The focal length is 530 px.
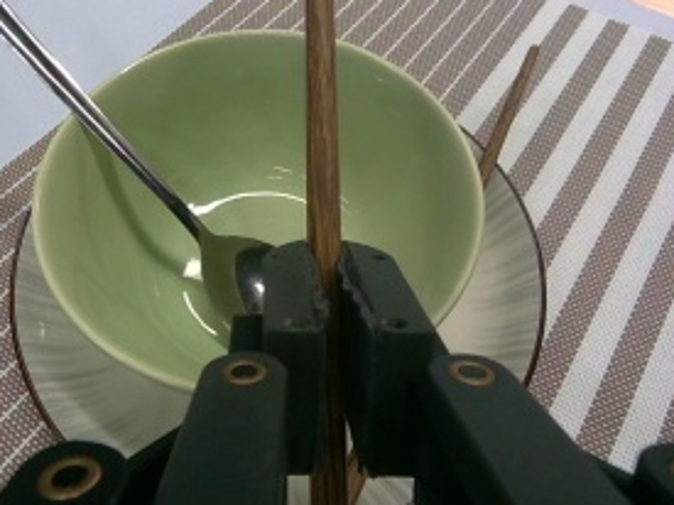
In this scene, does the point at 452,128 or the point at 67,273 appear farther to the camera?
the point at 452,128

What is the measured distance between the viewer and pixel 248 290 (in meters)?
0.163

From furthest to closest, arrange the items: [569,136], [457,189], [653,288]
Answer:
[569,136], [653,288], [457,189]

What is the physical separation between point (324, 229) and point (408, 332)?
31mm

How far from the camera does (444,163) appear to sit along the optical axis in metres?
0.161

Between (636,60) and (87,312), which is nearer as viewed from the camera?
(87,312)

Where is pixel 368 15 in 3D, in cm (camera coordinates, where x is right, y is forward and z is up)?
(1.7, 29.7, 13.0)

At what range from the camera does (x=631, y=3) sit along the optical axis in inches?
12.59

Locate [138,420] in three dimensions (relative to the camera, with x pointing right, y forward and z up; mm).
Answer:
(-63, 162, -53)

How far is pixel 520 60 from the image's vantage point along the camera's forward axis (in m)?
0.289

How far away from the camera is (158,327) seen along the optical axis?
17.5 cm

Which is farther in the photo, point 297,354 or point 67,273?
point 67,273

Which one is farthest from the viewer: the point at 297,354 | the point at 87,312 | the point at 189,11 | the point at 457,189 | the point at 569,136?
the point at 189,11

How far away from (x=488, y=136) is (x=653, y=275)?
91 mm

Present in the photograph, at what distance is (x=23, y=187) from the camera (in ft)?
0.727

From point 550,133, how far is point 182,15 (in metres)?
0.201

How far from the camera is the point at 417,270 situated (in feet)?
0.542

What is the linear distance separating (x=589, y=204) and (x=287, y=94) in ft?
0.472

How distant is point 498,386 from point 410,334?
13 millimetres

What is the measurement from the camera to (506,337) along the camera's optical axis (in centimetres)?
18.3

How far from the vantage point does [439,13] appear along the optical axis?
0.303m

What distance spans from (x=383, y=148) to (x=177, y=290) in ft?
0.293

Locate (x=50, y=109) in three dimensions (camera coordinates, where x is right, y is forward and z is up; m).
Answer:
(-0.140, 0.245, 0.070)
